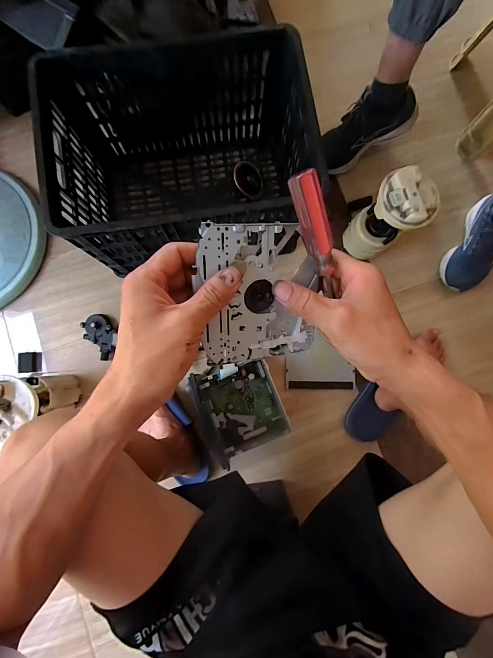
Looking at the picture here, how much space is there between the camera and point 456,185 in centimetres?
78.8

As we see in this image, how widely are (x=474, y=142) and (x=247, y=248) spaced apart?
35.40 inches

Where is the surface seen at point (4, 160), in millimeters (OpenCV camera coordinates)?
(-631, -440, 766)

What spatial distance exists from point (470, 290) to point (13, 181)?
1207mm

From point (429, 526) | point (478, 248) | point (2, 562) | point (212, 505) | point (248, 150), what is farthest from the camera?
point (248, 150)

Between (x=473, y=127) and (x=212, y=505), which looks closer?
(x=212, y=505)

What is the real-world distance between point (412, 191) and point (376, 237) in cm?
14.2

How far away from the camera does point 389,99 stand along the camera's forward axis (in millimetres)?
670

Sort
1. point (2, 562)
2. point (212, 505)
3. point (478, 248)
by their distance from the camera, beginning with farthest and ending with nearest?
point (478, 248) → point (212, 505) → point (2, 562)

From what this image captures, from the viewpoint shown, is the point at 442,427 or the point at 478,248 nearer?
the point at 442,427

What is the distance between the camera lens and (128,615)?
32.5cm

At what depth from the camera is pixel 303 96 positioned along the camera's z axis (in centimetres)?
53.8

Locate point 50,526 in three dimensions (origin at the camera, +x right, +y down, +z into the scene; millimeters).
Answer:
(-145, 146, 217)

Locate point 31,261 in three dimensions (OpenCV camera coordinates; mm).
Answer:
(-540, -170, 739)

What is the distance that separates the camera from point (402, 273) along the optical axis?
80.6cm

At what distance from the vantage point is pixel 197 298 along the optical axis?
225 millimetres

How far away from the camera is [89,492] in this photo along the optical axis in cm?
22.9

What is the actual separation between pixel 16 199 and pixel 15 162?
0.412 feet

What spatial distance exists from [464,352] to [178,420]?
756 millimetres

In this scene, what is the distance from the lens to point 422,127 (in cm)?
77.0

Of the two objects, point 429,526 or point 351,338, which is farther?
point 429,526

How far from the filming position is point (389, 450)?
72.8 centimetres

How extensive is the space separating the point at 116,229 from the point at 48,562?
17.32 inches
